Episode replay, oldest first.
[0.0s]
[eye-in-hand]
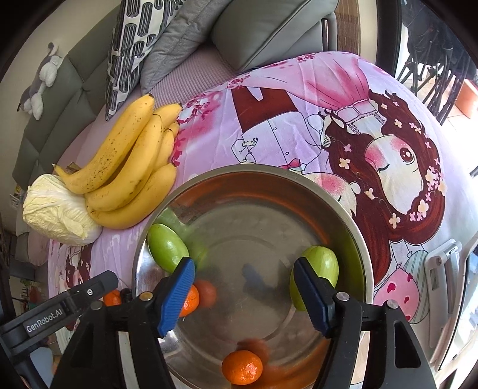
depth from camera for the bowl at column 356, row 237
about 119 mm

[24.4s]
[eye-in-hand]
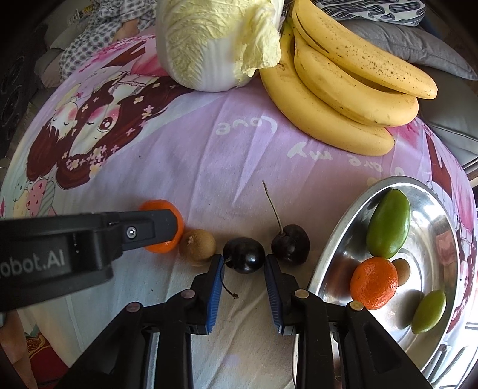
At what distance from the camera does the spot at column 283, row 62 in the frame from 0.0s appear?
about 258 mm

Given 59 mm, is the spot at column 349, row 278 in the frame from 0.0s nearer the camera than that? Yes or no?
no

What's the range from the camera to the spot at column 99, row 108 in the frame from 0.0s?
about 657 mm

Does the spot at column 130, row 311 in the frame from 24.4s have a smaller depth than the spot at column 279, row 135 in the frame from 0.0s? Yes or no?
yes

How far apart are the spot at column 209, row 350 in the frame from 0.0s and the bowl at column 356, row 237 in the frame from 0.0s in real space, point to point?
about 182 mm

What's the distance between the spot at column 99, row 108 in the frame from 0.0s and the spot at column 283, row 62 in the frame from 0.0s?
about 980 mm

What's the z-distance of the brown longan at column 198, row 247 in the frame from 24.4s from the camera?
about 114 mm

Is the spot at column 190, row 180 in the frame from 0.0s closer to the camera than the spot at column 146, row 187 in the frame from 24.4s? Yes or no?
no

